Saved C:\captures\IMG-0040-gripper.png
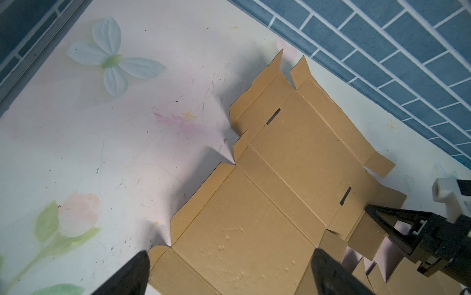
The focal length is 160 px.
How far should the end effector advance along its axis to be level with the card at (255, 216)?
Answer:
About 13.3 centimeters.
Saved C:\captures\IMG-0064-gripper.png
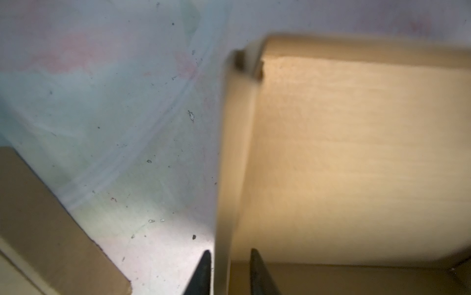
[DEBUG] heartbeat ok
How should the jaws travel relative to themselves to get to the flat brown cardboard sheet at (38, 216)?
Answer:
Left by 13.1 centimeters / up by 0.5 centimeters / forward by 2.6 centimeters.
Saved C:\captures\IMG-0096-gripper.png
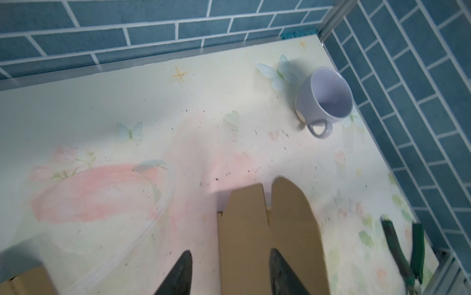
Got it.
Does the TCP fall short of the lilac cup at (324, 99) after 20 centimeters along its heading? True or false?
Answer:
True.
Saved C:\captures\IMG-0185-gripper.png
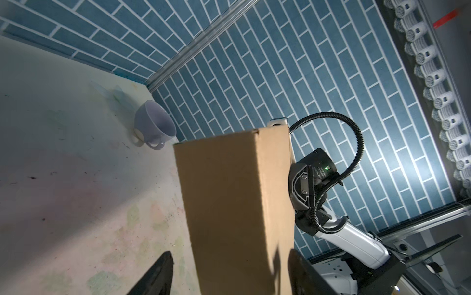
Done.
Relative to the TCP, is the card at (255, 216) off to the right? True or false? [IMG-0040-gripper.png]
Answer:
True.
